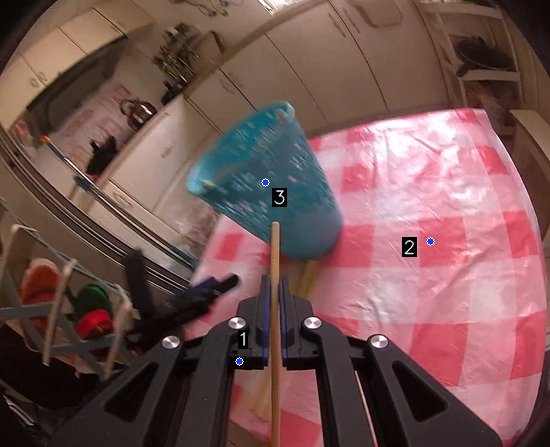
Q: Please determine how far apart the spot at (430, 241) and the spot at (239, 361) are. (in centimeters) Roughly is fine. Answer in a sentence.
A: As the crow flies, the spot at (430, 241) to the spot at (239, 361) is 21 cm.
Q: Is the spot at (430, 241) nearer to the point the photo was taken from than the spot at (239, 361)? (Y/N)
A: N
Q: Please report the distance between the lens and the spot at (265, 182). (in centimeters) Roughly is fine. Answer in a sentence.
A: The depth of the spot at (265, 182) is 17 cm.
